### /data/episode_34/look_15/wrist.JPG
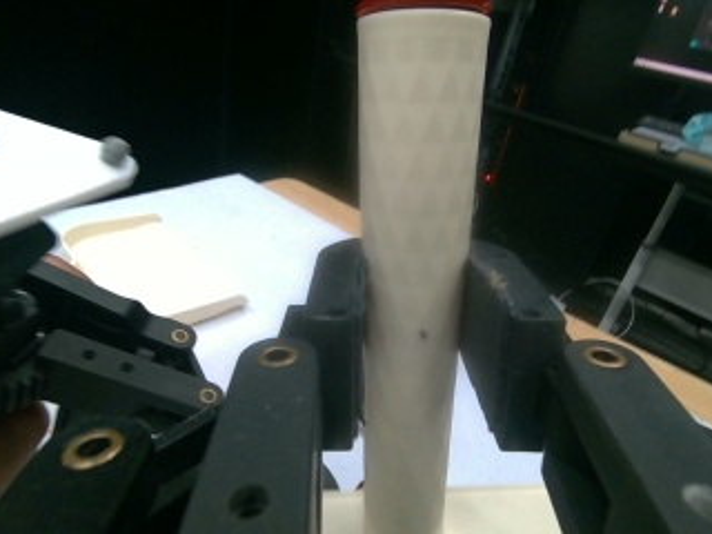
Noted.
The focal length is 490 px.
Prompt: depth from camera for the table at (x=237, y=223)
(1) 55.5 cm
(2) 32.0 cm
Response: 1

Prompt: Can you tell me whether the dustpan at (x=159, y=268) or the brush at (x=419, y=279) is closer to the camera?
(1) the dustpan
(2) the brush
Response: 2

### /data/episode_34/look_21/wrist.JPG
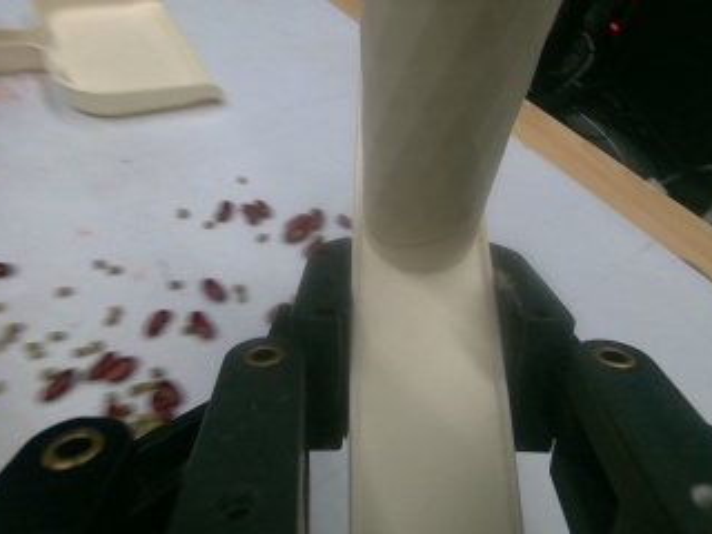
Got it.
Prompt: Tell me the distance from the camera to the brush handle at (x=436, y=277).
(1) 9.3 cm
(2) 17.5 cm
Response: 1

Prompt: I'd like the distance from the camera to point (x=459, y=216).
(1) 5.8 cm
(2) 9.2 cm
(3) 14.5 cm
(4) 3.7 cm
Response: 2

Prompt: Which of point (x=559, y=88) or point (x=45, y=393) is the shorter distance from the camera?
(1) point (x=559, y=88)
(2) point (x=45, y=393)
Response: 2

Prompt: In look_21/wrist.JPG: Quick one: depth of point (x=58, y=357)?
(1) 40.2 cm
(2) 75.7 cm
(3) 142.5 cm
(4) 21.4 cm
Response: 4

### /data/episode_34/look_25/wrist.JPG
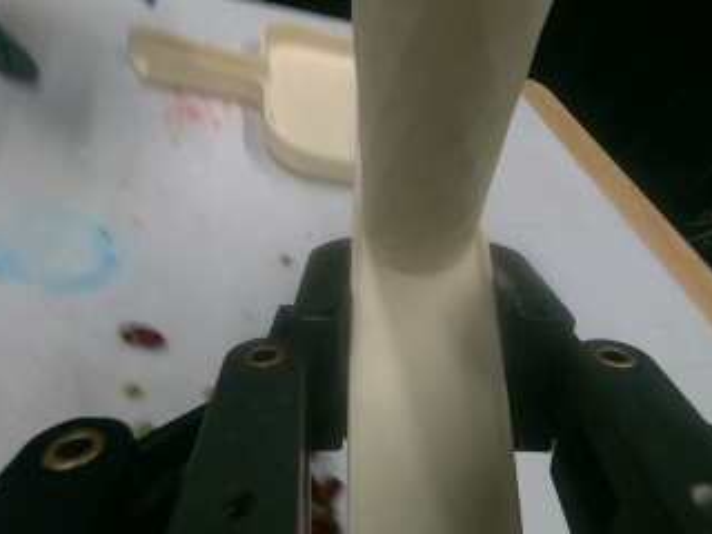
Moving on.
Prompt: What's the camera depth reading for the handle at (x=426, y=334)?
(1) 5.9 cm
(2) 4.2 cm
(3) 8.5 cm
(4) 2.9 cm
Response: 3

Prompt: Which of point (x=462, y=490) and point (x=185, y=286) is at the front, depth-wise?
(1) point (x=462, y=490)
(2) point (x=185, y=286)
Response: 1

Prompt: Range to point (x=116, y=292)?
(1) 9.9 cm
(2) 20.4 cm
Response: 2

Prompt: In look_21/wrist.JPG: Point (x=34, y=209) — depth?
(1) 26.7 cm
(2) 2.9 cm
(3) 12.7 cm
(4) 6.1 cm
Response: 1

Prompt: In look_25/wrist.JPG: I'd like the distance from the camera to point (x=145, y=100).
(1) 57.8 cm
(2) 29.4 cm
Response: 2

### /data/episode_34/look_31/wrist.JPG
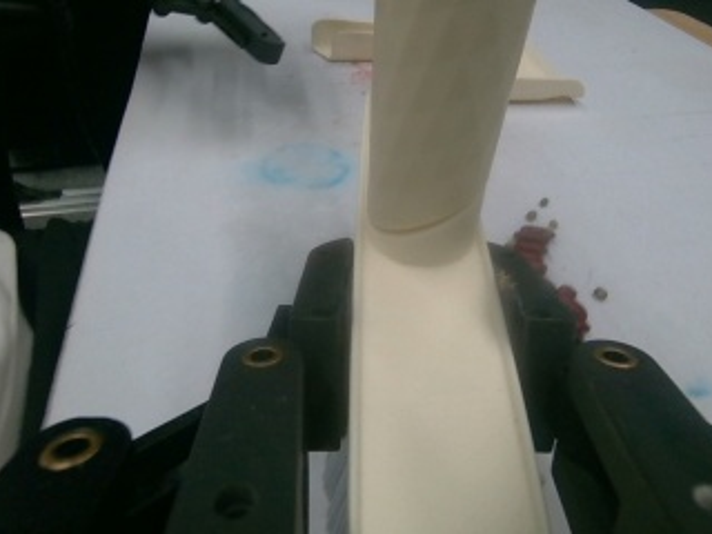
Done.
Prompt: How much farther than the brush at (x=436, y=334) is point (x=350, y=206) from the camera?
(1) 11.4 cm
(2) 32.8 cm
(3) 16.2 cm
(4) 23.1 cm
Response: 3

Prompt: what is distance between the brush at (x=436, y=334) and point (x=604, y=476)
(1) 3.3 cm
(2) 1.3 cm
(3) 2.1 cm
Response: 1

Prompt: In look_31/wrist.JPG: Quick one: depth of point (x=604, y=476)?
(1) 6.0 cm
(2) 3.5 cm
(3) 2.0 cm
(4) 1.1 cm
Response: 1

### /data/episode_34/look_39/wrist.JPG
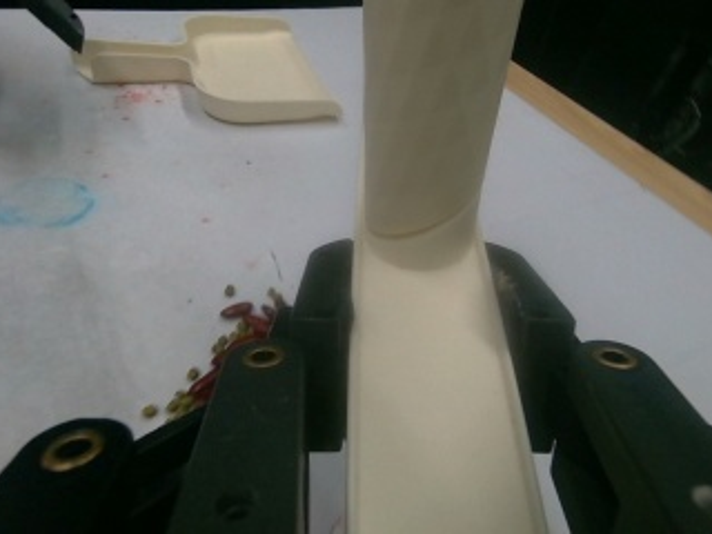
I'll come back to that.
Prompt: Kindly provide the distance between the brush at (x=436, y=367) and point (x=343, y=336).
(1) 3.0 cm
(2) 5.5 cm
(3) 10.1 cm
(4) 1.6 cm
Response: 4

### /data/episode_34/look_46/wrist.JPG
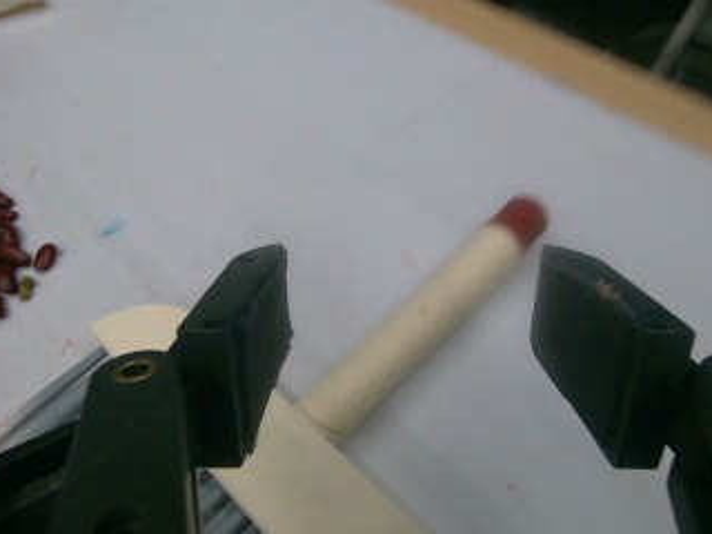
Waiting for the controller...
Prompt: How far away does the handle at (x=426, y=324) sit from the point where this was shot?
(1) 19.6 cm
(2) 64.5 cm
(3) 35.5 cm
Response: 1

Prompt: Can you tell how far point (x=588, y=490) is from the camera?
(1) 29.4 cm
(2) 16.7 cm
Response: 2

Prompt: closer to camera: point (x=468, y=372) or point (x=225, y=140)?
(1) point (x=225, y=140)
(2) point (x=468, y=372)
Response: 2

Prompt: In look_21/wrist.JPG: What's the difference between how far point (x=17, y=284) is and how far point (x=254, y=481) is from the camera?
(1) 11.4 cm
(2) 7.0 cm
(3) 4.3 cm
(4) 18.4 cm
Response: 4

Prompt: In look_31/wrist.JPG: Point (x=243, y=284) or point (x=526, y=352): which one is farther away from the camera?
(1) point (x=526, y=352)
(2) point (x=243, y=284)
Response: 2

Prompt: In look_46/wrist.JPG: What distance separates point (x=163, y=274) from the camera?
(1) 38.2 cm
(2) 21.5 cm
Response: 2

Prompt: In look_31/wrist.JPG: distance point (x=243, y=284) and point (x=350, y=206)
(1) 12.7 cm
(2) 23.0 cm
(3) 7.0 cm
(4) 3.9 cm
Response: 3

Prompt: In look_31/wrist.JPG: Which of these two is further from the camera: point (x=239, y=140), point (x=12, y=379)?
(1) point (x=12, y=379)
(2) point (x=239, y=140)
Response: 2

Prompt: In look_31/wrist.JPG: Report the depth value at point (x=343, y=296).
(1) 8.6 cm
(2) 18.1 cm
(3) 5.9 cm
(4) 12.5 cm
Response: 1

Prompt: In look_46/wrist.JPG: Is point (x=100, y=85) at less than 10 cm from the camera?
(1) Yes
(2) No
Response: 2

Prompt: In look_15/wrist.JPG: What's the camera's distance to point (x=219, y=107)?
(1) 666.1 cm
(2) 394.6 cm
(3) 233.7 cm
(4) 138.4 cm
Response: 4

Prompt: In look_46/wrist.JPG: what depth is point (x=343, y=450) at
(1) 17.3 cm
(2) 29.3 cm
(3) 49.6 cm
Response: 1

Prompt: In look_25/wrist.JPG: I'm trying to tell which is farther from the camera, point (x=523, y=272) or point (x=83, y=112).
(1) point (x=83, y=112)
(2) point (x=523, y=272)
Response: 1

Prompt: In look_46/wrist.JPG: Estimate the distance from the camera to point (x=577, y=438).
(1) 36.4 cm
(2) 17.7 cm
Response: 2

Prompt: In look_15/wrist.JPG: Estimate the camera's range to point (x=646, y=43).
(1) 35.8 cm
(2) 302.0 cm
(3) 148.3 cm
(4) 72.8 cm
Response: 3

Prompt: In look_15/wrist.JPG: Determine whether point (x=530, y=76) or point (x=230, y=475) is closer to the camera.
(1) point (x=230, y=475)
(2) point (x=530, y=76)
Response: 1

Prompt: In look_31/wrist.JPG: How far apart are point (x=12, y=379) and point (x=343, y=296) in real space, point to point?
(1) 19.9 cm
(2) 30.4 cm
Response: 1

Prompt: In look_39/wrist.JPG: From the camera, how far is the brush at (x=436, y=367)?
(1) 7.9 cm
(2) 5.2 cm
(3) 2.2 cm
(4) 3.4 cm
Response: 1

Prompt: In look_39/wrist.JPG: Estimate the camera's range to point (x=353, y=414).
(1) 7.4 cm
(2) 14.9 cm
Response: 1

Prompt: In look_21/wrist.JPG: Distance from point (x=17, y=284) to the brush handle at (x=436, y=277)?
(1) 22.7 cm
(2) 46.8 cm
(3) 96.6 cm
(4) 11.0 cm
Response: 1

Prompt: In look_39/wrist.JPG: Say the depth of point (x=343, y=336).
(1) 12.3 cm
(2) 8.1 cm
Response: 2

